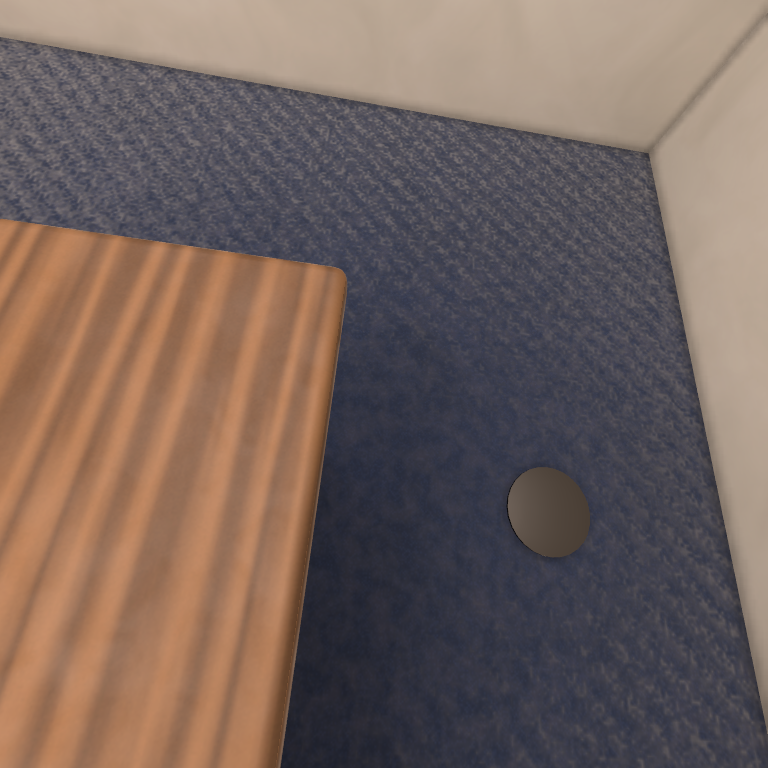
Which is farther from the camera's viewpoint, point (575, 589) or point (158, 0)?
point (158, 0)

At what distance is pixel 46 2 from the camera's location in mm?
1219

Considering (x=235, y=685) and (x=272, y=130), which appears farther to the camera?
(x=272, y=130)

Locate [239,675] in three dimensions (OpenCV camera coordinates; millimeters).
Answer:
(-83, 167, 221)

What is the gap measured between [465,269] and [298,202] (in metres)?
0.575

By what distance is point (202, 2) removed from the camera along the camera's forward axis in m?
1.184

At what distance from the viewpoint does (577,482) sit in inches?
40.56

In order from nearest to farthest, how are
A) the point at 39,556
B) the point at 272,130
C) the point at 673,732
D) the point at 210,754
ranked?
1. the point at 210,754
2. the point at 39,556
3. the point at 673,732
4. the point at 272,130

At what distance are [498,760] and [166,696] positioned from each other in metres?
0.929

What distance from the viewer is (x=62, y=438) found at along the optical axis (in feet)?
0.828

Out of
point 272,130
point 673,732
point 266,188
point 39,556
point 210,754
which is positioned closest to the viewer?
point 210,754

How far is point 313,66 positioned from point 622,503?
1.684 meters

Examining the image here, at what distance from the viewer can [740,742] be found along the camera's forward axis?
0.871 m

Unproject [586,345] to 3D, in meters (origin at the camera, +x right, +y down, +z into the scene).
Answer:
(0.619, -0.118, 1.178)

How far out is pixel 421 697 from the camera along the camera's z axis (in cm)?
83.0

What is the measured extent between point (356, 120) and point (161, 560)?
5.121 ft

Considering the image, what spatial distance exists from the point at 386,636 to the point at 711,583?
0.839m

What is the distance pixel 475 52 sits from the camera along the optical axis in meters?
1.245

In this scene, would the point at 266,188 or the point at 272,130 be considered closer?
the point at 266,188

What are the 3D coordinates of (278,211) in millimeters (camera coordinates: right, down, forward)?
(-332, -542, 1213)

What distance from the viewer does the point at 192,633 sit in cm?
22.5

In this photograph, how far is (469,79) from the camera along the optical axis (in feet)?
4.331

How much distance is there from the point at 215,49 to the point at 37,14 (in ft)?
1.845
